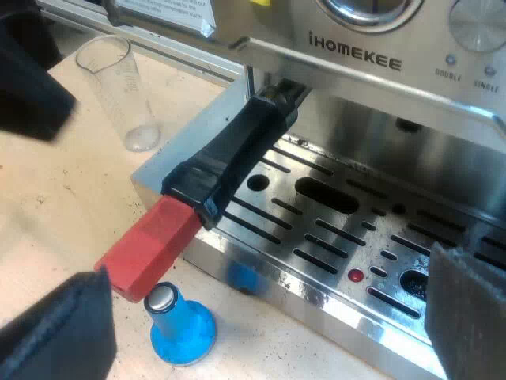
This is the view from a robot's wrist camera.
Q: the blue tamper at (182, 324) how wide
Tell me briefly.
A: Roughly 4.7 cm.
